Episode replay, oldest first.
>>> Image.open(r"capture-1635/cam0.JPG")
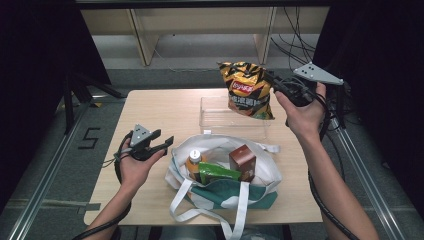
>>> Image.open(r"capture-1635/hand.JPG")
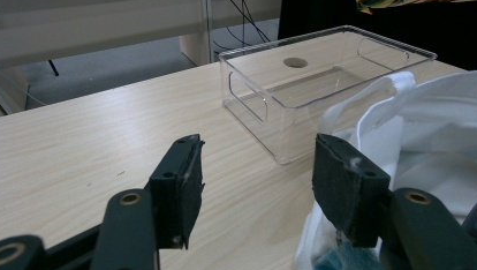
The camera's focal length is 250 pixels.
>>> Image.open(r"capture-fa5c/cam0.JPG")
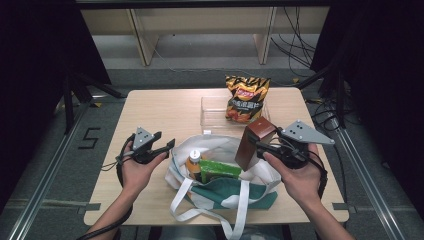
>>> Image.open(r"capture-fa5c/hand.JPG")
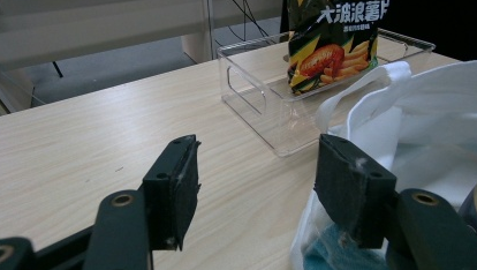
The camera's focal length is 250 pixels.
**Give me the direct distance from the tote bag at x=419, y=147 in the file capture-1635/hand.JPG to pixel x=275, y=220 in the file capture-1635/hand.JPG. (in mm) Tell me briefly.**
168 mm or so.

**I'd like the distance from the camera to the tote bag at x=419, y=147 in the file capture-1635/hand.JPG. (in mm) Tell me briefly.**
Approximately 256 mm.

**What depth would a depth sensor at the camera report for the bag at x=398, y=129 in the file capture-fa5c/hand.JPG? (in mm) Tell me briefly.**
218 mm or so.

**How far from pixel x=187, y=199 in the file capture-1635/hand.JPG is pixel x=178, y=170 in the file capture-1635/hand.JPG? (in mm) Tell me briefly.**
They're about 9 mm apart.

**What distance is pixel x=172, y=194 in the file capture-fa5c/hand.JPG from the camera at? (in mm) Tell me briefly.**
About 72 mm.

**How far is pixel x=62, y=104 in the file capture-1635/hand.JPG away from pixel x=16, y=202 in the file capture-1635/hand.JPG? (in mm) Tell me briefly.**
Roughly 184 mm.

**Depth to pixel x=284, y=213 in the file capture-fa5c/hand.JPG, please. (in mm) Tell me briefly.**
Somewhere near 235 mm.

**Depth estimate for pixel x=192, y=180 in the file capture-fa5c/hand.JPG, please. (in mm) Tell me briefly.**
Estimated at 89 mm.

